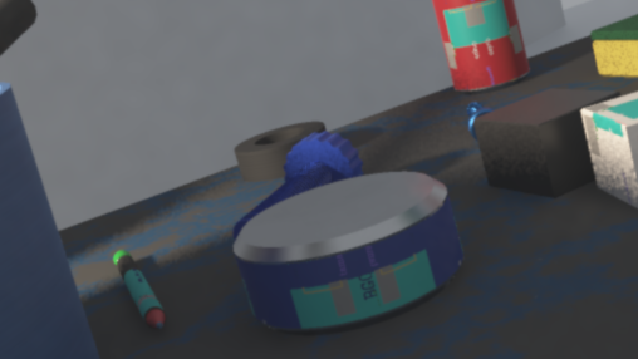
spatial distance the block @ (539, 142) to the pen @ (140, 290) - 18 cm
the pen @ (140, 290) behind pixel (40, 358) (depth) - 14 cm
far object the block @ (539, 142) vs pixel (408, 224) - the block @ (539, 142)
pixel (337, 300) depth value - 37 cm
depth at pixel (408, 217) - 37 cm
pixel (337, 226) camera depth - 38 cm
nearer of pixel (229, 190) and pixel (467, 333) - pixel (467, 333)
